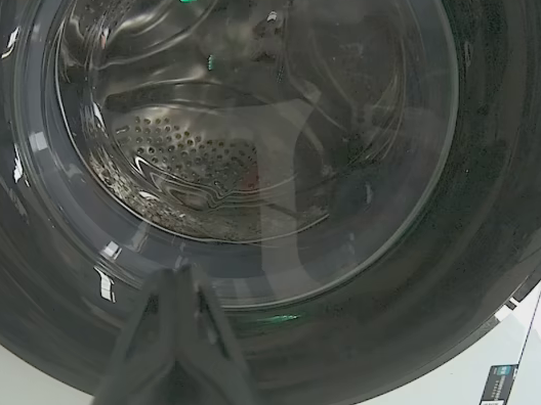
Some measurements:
1. Please estimate how far the point at (76, 403) lies from the point at (366, 16). [centimetres] Leave out the unit.
40.0
2. Which is closest to the camera between the point at (66, 181) and the point at (8, 39)?
point at (8, 39)
3. which one closer to camera, the point at (76, 403) or the point at (519, 219)?
point at (519, 219)
4. Length of the straight line joining the point at (66, 181) and the point at (8, 39) (centimetres)? Leave out the unit.
11.3
5. How far back from the lens is the point at (536, 377) (centimetres)? Leave out the unit.
42.9
6. The point at (506, 237) — depth (centimetres)? Leave out the unit.
33.7
7. What is the depth value of the point at (366, 16) (centimetres)? Leave out the unit.
31.6
